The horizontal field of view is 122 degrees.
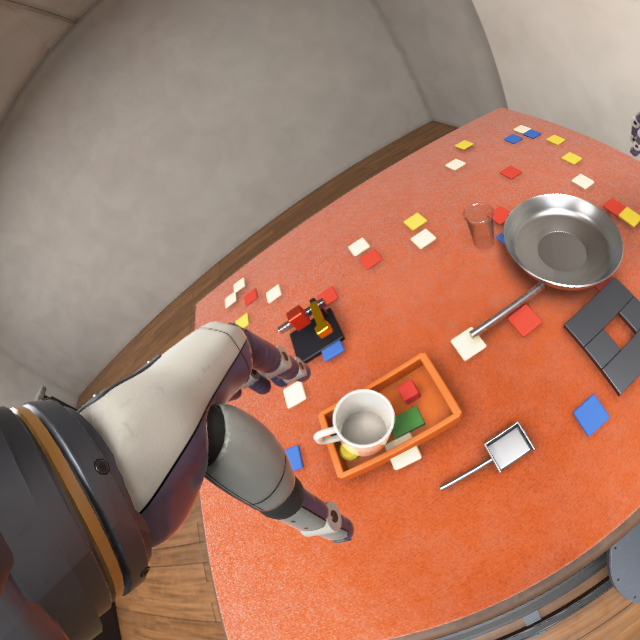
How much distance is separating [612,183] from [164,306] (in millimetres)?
3848

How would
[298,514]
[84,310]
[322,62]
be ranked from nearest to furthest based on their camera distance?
[298,514], [322,62], [84,310]

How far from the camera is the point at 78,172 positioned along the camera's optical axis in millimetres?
1941

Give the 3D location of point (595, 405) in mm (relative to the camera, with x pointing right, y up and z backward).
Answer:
(417, -129, -305)

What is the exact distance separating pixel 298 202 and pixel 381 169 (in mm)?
906

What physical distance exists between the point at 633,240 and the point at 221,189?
295.1 cm

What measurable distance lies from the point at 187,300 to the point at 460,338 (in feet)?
9.954

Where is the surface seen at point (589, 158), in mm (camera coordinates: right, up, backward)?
(762, 456, -512)

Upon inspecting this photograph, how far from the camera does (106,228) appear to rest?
2419mm

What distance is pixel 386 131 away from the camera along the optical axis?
2.588 metres

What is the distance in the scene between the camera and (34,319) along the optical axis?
268.0 centimetres

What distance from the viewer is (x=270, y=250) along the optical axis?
3.389ft

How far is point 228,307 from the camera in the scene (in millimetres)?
973

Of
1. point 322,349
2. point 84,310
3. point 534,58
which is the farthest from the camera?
point 84,310

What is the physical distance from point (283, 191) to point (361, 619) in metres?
3.074

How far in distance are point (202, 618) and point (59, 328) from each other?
372.7 cm

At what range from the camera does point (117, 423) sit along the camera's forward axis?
0.061 meters

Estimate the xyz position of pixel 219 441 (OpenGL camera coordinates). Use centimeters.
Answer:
(-3.2, -3.9, -8.7)

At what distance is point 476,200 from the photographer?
0.660 metres

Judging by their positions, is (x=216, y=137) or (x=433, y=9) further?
(x=216, y=137)

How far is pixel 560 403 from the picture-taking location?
348 millimetres

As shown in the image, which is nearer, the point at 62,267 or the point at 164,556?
the point at 164,556

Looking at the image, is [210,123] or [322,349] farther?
[210,123]
